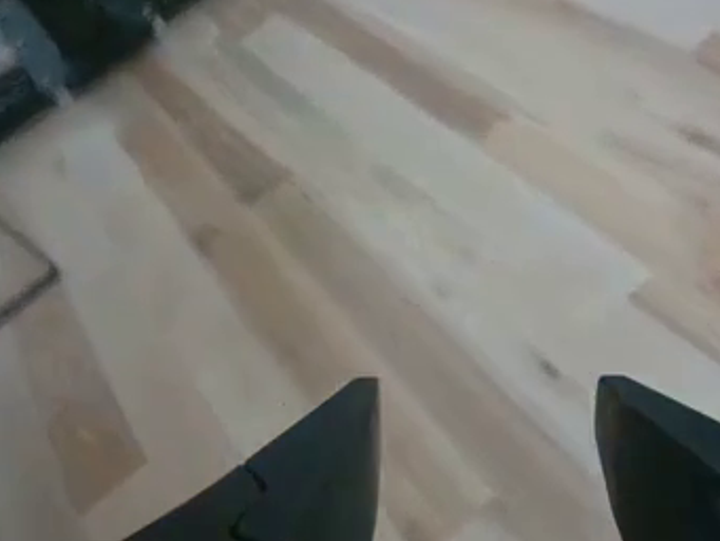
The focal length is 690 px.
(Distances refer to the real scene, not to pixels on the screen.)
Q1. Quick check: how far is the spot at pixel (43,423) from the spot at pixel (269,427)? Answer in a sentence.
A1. A string stretched from the spot at pixel (43,423) to the spot at pixel (269,427) would measure 15.8 centimetres.

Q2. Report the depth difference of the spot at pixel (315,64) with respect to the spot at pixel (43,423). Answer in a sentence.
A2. How much farther the spot at pixel (315,64) is than the spot at pixel (43,423) from the camera: 11.0 centimetres.

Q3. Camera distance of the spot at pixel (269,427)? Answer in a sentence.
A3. Looking through the camera, the spot at pixel (269,427) is about 36.7 centimetres away.

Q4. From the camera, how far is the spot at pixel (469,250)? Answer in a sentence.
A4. In camera coordinates, the spot at pixel (469,250) has a depth of 38.2 centimetres.

